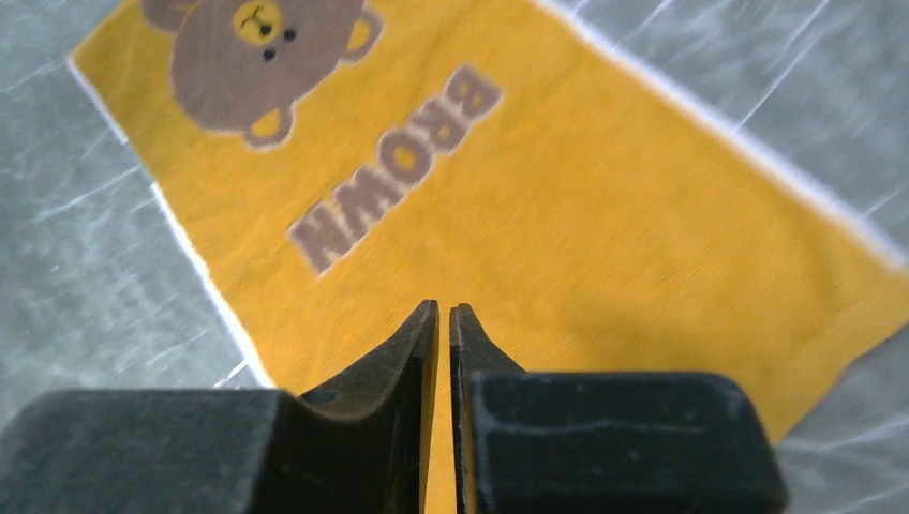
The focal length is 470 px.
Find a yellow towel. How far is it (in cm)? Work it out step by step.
Pixel: (402, 150)
Endpoints: (150, 169), (853, 239)
Apparent size = sqrt((853 - 150)^2 + (239 - 169)^2) = 706 px
Physical size ≈ 39.3 cm
Depth = focal length * physical size / apparent size = 470 * 39.3 / 706 = 26.2 cm
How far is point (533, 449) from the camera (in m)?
0.03
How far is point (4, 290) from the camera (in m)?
0.32
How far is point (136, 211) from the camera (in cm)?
30.3
